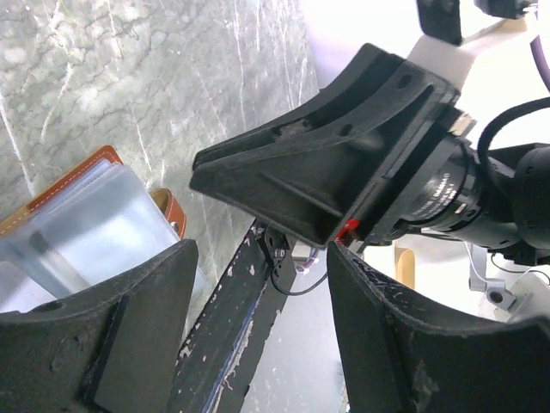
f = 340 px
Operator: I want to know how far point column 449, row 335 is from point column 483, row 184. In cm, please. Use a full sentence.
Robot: Point column 483, row 184 lies at a distance from point column 449, row 335 of about 17.6 centimetres.
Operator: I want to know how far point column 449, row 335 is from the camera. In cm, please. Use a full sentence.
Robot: From where the picture was taken, point column 449, row 335 is about 4.6 centimetres away.
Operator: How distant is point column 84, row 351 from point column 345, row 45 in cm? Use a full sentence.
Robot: A straight line from point column 345, row 45 to point column 84, row 351 would be 60.8 centimetres long.
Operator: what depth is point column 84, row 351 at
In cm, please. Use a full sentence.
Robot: The camera is separated from point column 84, row 351 by 6.4 centimetres.
